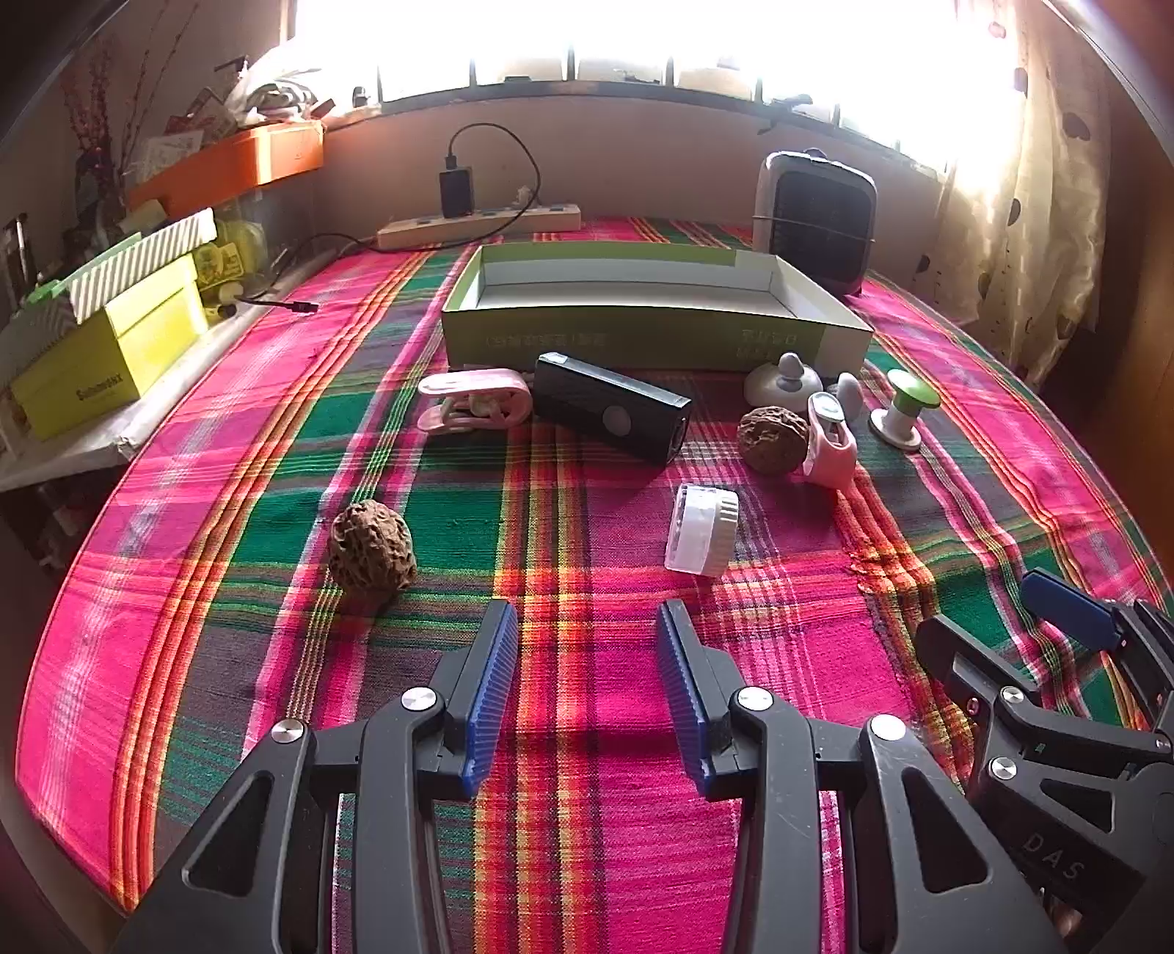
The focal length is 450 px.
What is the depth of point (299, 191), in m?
0.424
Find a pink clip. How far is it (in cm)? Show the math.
Location: (491, 398)
Opposite edges: (437, 403), (531, 396)
Size in pixels = sqrt((531 - 437)^2 + (403 - 396)^2) = 94 px
True size ≈ 4.1 cm
Distance from the camera = focal length * true size / size in pixels = 450 * 4.1 / 94 = 19.6 cm
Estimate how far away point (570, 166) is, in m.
0.518
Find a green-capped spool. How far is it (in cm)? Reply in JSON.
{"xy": [915, 395], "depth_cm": 17.8}
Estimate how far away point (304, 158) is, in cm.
37.4
